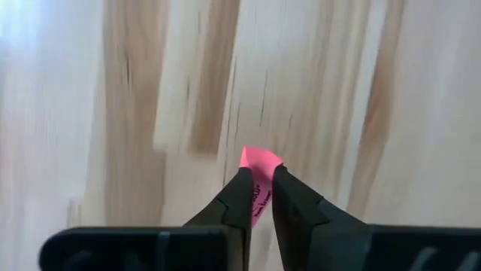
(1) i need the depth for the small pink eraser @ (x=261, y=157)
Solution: Approximately 4.3 inches
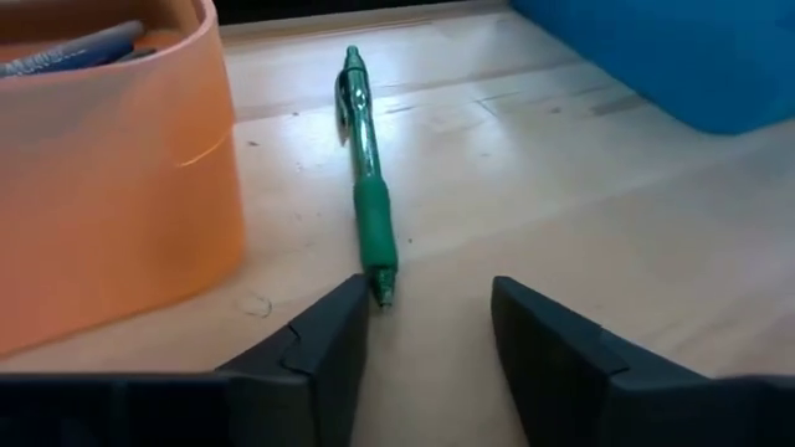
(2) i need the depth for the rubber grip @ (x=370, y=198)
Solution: Approximately 4.8 inches
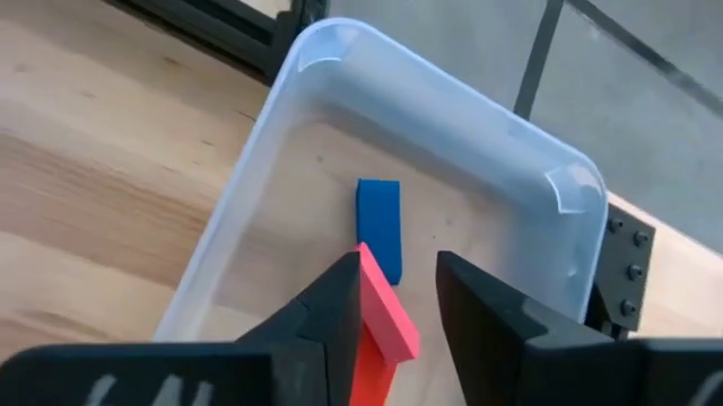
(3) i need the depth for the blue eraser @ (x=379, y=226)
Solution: Approximately 6.5 inches
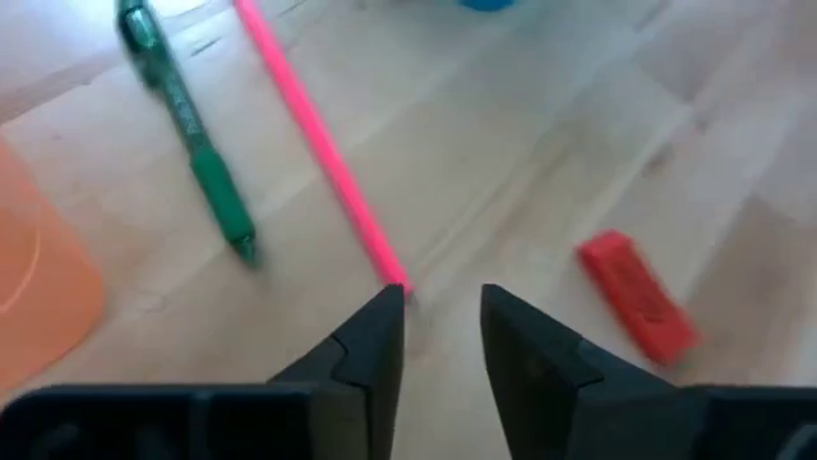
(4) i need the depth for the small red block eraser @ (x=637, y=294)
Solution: Approximately 6.2 inches
